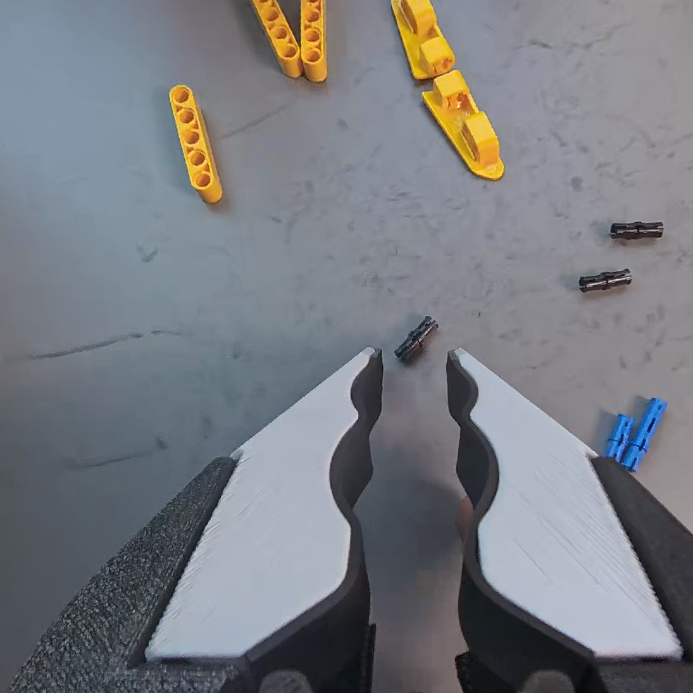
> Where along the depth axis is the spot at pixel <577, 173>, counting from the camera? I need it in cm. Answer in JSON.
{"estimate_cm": 17.2}
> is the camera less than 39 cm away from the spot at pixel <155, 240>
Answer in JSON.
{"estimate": true}
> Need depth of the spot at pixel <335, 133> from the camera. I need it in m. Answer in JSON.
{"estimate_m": 0.189}
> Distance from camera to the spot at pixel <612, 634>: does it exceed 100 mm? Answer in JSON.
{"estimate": false}
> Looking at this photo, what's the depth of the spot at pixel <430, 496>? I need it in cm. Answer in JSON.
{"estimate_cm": 14.7}
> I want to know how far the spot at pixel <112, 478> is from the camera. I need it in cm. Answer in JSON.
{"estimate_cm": 16.3}
